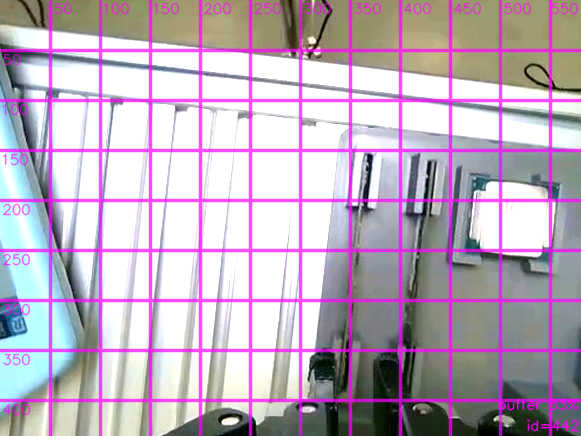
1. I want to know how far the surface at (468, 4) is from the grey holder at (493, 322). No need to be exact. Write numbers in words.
One hundred seven centimetres
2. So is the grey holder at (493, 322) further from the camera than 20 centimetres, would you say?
Yes
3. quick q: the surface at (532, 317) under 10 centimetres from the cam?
No
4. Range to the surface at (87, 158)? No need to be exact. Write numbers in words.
Twenty-nine centimetres
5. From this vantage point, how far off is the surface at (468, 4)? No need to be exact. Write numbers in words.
One hundred eleven centimetres
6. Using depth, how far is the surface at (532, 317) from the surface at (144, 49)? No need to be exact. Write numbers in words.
Twenty-nine centimetres
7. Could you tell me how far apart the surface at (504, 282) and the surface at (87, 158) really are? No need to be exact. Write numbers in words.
Twenty-six centimetres
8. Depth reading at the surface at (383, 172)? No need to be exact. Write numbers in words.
Twenty-eight centimetres
